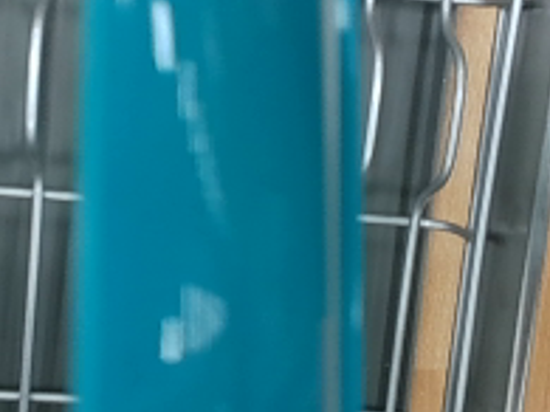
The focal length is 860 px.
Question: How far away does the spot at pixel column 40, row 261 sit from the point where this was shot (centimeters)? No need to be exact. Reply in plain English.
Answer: Measured from the camera, the spot at pixel column 40, row 261 is 36 centimeters away.

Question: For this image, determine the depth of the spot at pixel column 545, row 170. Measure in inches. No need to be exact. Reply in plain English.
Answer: The depth of the spot at pixel column 545, row 170 is 11 inches.

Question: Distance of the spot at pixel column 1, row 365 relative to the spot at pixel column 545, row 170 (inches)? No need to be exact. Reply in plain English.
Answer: The estimated distance from the spot at pixel column 1, row 365 to the spot at pixel column 545, row 170 is 9 inches.

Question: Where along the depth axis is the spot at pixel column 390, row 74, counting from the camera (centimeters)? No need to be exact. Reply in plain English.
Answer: The spot at pixel column 390, row 74 is at a depth of 36 centimeters.

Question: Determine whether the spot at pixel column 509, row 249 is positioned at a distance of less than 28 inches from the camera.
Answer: yes

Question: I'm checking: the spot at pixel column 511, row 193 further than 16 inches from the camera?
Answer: no

